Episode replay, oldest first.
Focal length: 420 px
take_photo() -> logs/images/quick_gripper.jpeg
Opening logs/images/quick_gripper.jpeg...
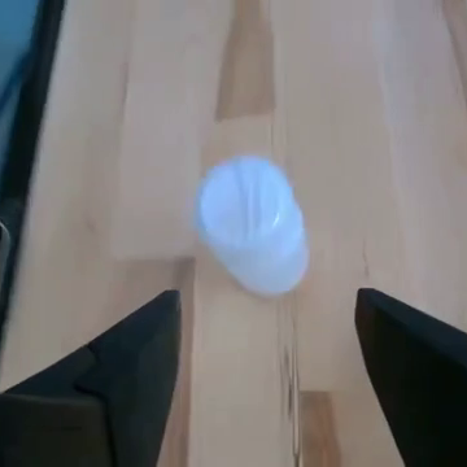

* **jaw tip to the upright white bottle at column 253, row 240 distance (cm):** 2.1
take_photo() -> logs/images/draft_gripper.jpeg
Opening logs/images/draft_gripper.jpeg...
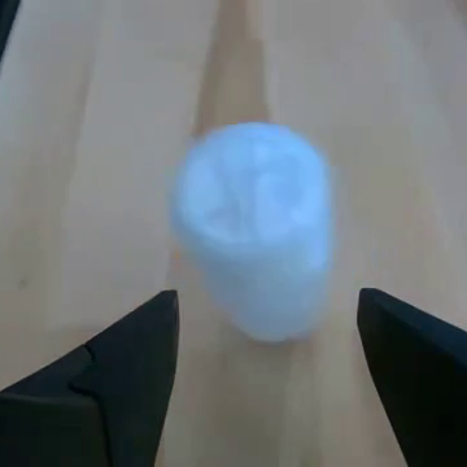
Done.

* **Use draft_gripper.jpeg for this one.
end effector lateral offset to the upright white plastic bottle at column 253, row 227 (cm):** left 0.7
